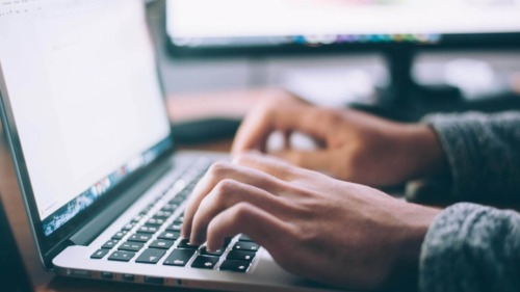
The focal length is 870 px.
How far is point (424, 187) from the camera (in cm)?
73.8
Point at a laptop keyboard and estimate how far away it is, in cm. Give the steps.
Location: (167, 239)
Endpoints: (115, 233), (259, 247)
Span in the image = √((259 − 115)² + (247 − 233)²) = 145 px
Physical span ≈ 10.0 cm
Depth = focal length × physical span / span in the image = 870 × 10.0 / 145 = 60.0 cm
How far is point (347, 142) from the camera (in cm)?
76.9
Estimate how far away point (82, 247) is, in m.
0.603
